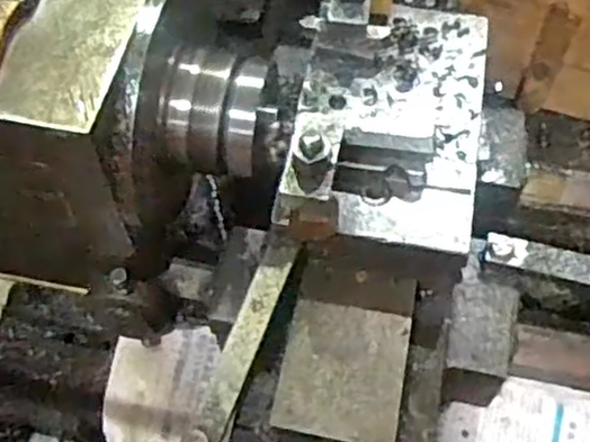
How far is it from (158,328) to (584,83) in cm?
42.1

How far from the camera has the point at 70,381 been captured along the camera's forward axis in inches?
24.69

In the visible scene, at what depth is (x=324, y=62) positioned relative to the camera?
0.494m

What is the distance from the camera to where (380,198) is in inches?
17.69

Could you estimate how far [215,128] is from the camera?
0.423 metres

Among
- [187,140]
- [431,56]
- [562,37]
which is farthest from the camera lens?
[562,37]

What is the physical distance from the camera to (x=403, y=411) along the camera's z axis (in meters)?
0.442

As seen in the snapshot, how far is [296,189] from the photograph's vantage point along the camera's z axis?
0.409 metres

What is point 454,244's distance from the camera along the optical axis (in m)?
0.437

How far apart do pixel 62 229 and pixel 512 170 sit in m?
0.294

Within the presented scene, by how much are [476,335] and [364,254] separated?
8.2cm

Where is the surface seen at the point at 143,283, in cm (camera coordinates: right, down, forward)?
(-9.7, 3.9, 50.2)

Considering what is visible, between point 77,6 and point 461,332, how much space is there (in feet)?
0.936

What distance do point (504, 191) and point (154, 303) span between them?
0.243 m

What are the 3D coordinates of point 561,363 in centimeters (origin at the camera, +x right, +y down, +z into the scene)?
(16.1, 8.5, 48.1)

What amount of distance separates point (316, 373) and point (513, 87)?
0.378 meters

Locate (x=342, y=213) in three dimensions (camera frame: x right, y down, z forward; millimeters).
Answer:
(27, -5, 442)

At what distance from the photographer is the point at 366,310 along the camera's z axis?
46.0 cm

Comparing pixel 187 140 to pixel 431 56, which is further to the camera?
pixel 431 56

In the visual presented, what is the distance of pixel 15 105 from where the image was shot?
36.2cm

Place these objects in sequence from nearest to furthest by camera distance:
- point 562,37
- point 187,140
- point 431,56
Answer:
point 187,140, point 431,56, point 562,37

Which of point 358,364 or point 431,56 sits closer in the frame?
point 358,364
